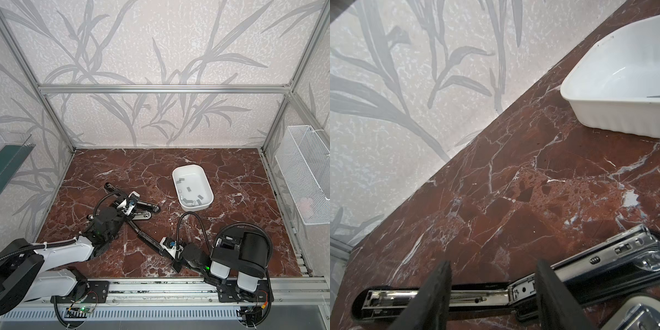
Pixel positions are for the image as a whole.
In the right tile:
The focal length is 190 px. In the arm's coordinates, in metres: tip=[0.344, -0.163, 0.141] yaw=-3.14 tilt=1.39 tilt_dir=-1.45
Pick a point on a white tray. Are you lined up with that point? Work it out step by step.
White tray: pixel (629, 114)
Going straight down, the gripper lands at: (570, 329)
Gap right in the picture ≈ 0.139 m
Gap up in the picture ≈ 0.158 m
Picture right, in the arm's axes = (cos(yaw), sin(yaw)) = (cos(-3.14), sin(-3.14)) = (-1.000, -0.002)
Picture up, in the arm's axes = (-sin(yaw), cos(yaw)) = (0.002, -1.000)
Move = gap right × picture right + gap up × picture up = 0.139 × (-1.000, -0.002) + 0.158 × (0.002, -1.000) = (-0.139, -0.158) m
Goal = tip + move = (0.344, -0.163) + (-0.139, -0.158) = (0.205, -0.321) m
Distance to move = √((-0.139)² + (-0.158)²) = 0.210 m
Lined up (within 0.02 m)? 0.210 ≥ 0.02, so no
